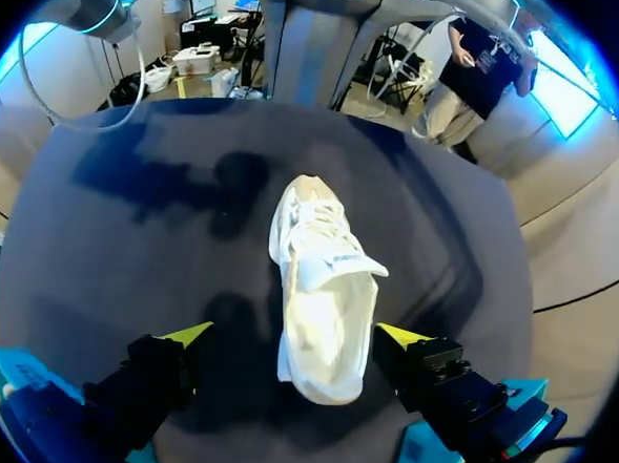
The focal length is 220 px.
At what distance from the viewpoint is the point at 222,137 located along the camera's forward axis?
0.367 metres

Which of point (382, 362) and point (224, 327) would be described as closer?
point (382, 362)

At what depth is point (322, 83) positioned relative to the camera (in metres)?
0.654

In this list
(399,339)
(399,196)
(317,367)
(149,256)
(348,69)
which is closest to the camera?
(399,339)

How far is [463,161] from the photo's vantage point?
54.1 centimetres

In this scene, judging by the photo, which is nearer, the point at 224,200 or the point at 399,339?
the point at 399,339

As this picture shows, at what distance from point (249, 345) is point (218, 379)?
6.6cm

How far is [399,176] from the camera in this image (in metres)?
0.423

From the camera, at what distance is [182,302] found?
0.250m

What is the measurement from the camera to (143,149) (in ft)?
1.057

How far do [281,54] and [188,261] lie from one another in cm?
72.3

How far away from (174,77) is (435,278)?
2.589 m

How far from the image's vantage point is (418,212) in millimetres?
398

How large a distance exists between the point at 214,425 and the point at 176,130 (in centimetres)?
51.4

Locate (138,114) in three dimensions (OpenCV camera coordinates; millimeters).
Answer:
(-396, -285, 353)

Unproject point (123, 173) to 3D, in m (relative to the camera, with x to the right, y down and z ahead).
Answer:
(-0.342, -0.114, 0.295)

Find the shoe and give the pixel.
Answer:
(325, 290)

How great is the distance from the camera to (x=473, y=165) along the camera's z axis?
55.3 cm
